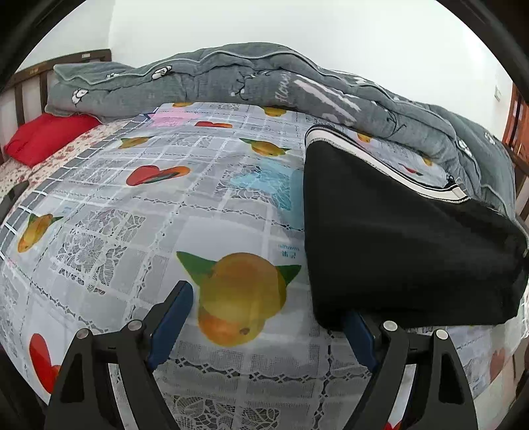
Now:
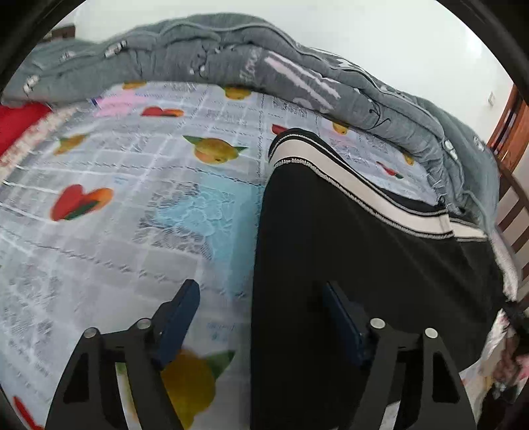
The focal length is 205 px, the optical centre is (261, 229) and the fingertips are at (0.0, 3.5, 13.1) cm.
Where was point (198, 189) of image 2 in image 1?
[260, 169]
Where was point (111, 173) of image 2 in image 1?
[183, 159]
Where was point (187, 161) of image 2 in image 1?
[247, 153]
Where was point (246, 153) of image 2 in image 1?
[291, 152]
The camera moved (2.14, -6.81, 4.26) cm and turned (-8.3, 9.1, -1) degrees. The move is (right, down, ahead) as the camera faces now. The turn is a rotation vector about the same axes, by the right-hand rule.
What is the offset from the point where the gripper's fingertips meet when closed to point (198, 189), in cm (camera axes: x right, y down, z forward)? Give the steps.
Match in image 1: (260, 169)
Lens distortion: small
Corrected for the turn = (260, 169) rotated by (8.3, -9.1, 1) degrees = (227, 134)
Parallax in y = 134 - 189 = -55 px
Pixels from centre = 134 - 229 = -95 px
Depth = (focal length × move down - pixels from centre × move ahead) / parallax = (205 × (-6.81) - (-95) × 4.26) / (-55) = (-1396.05 - (-404.7)) / (-55) = -991.35 / (-55) = 18.0 cm
Right of the camera ≈ -5.9 cm
Down from the camera ≈ -3.7 cm
Offset = (right, down, depth) - fingertips = (-5.9, -3.7, 18.0) - (0.0, 3.5, 13.1) = (-5.9, -7.2, 4.9) cm
Between the fingers? no
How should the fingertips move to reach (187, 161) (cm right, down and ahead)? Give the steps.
Match in image 1: (247, 153)
Lens distortion: small
Corrected for the turn = (247, 153) rotated by (8.3, -9.1, 1) degrees = (213, 114)
Parallax in y = 114 - 161 = -47 px
Pixels from centre = 114 - 229 = -115 px
Depth = (focal length × move down - pixels from centre × move ahead) / parallax = (205 × (-6.81) - (-115) × 4.26) / (-47) = (-1396.05 - (-489.9)) / (-47) = -906.15 / (-47) = 19.3 cm
Right of the camera ≈ -7.7 cm
Down from the camera ≈ -7.0 cm
Offset = (right, down, depth) - fingertips = (-7.7, -7.0, 19.3) - (0.0, 3.5, 13.1) = (-7.7, -10.5, 6.2) cm
Between the fingers? no
